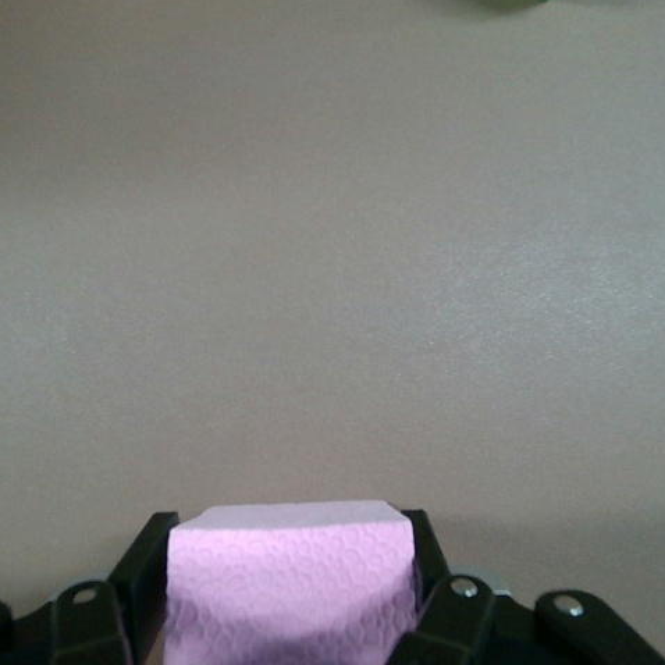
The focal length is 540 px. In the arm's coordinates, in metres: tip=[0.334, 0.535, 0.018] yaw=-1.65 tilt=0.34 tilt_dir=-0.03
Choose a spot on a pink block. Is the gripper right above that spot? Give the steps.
Pink block: at (277, 585)
Where the gripper would land: (290, 529)
Offset right in the picture ≈ 0.000 m
Offset up in the picture ≈ -0.008 m
Picture right, in the arm's axes = (cos(yaw), sin(yaw)) = (cos(-1.65), sin(-1.65)) = (-0.079, -0.997)
Picture up, in the arm's axes = (-sin(yaw), cos(yaw)) = (0.997, -0.079)
Move = offset right × picture right + offset up × picture up = 0.000 × (-0.079, -0.997) + (-0.008) × (0.997, -0.079) = (-0.008, 0.001) m
New position = tip + move = (0.334, 0.535) + (-0.008, 0.001) = (0.326, 0.536) m
Distance to move = √((-0.008)² + 0.001²) = 0.008 m
Lined up (within 0.02 m)? 0.008 < 0.02, so yes
